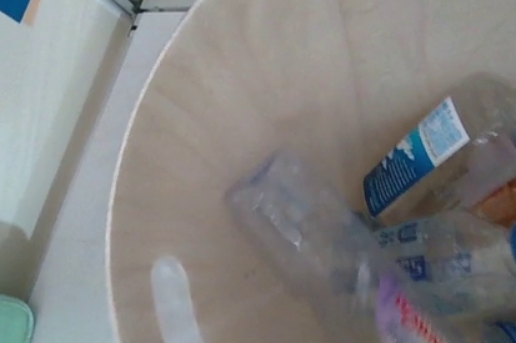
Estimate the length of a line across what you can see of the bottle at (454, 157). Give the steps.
Actual size: about 6.3 cm
Opposite edges: (420, 123), (489, 192)
Apparent size = sqrt((489 - 420)^2 + (192 - 123)^2) = 98 px
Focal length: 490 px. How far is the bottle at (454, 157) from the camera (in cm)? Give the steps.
Depth = focal length * actual size / apparent size = 490 * 6.3 / 98 = 31.5 cm
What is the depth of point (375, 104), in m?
0.325
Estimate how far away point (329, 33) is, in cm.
26.8
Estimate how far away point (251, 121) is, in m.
0.283
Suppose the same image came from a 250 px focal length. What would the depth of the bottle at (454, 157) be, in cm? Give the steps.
Depth = focal length * actual size / apparent size = 250 * 6.3 / 98 = 16.1 cm
